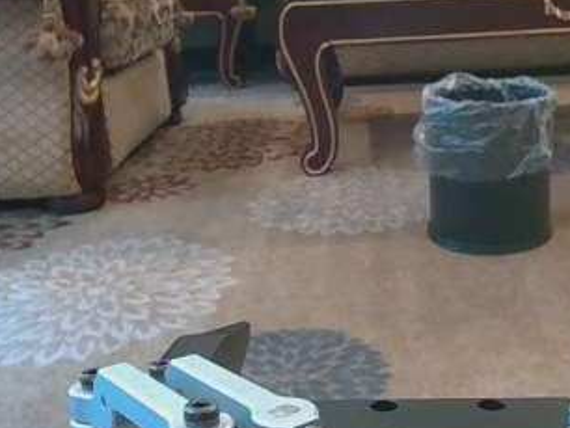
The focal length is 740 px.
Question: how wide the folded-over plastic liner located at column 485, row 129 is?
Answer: 218 mm.

